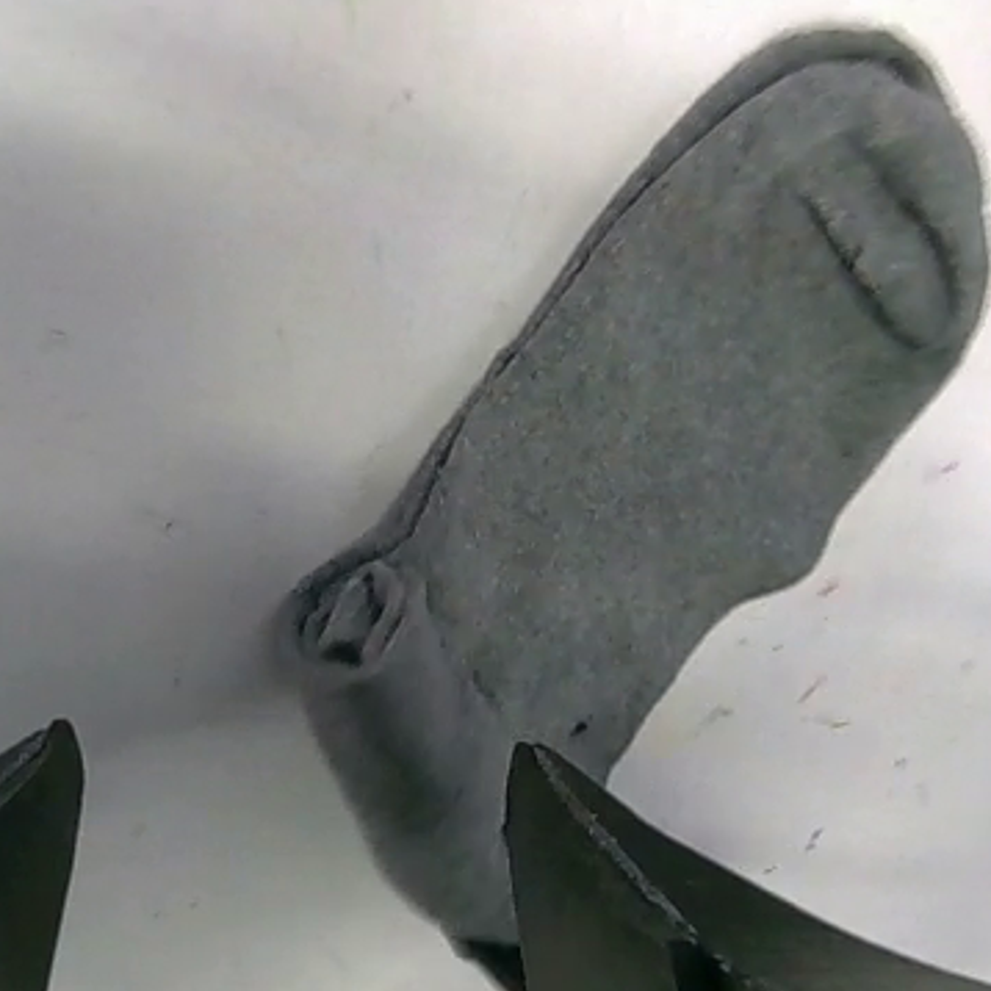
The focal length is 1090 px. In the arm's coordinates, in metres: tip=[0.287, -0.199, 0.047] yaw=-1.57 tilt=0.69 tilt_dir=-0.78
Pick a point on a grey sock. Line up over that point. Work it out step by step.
Grey sock: at (651, 466)
Spot straight below the gripper: (189, 659)
Offset right in the picture: about 0.093 m
Offset up in the picture: about 0.023 m
Picture right, in the arm's axes = (cos(yaw), sin(yaw)) = (cos(-1.57), sin(-1.57)) = (0.001, -1.000)
Picture up, in the arm's axes = (-sin(yaw), cos(yaw)) = (1.000, 0.001)
Move = offset right * picture right + offset up * picture up = 0.093 * (0.001, -1.000) + 0.023 * (1.000, 0.001) = (0.023, -0.093) m
Target = tip + move = (0.287, -0.199) + (0.023, -0.093) = (0.310, -0.292) m
Distance to move = sqrt(0.023^2 + (-0.093)^2) = 0.096 m
Already lined up (within 0.02 m)? 0.096 >= 0.02, so no
